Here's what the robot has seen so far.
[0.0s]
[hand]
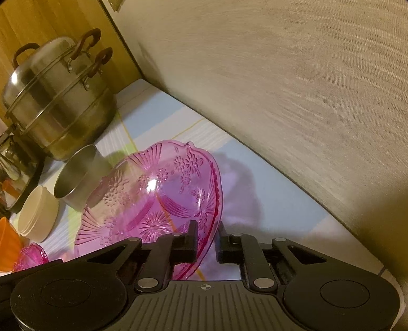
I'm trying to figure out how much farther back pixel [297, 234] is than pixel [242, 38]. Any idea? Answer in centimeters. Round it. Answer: 2
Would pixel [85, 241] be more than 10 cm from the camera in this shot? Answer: Yes.
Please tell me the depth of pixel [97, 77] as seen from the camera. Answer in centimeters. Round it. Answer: 39
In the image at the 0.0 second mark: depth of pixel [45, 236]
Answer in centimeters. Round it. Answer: 28
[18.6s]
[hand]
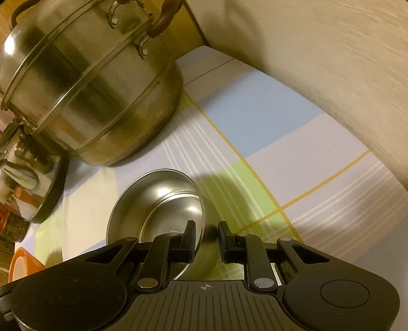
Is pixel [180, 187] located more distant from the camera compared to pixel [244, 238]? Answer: Yes.
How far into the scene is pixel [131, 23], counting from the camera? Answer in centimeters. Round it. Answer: 19
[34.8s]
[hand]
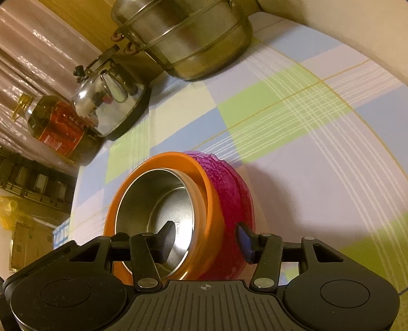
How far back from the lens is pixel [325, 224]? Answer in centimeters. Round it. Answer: 17
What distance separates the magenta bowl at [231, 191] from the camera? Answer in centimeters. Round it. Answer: 18
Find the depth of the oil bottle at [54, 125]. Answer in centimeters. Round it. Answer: 48
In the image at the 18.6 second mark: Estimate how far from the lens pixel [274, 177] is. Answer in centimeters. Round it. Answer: 19
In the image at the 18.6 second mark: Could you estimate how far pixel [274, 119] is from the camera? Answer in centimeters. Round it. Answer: 22
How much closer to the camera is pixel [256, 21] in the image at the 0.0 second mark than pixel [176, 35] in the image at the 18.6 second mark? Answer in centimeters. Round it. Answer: 31
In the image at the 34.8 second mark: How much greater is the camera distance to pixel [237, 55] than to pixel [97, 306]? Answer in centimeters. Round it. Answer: 36
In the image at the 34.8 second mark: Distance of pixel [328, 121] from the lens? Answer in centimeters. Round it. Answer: 22
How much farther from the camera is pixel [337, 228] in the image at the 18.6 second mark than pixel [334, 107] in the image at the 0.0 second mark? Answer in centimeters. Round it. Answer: 4
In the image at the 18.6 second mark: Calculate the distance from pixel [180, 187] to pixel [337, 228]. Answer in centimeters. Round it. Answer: 15
